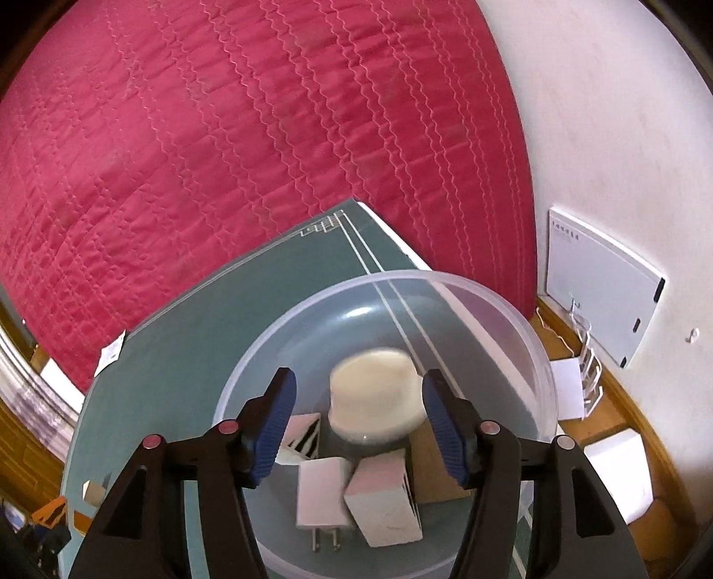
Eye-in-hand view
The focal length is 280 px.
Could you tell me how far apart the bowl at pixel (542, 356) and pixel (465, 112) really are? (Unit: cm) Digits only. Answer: 58.7
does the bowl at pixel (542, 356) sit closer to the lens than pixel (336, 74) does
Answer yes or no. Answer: Yes.
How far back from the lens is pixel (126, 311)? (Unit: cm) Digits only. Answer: 51.8
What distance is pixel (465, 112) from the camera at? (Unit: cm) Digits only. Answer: 47.0
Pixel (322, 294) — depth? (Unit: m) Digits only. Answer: 0.237
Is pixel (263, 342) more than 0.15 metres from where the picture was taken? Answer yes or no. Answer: Yes.
